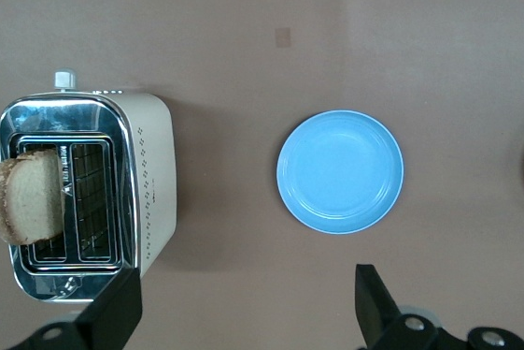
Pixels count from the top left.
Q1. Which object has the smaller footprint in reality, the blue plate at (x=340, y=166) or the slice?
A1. The slice.

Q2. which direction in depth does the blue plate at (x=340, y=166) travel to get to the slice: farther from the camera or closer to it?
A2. Closer.

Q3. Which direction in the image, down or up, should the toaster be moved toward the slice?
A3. Down.

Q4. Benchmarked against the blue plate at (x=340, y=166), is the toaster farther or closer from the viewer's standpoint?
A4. Closer.

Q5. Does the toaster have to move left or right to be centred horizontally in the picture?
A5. Right.

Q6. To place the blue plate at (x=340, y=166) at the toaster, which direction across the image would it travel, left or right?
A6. Left.

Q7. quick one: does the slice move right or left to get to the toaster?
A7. Right.

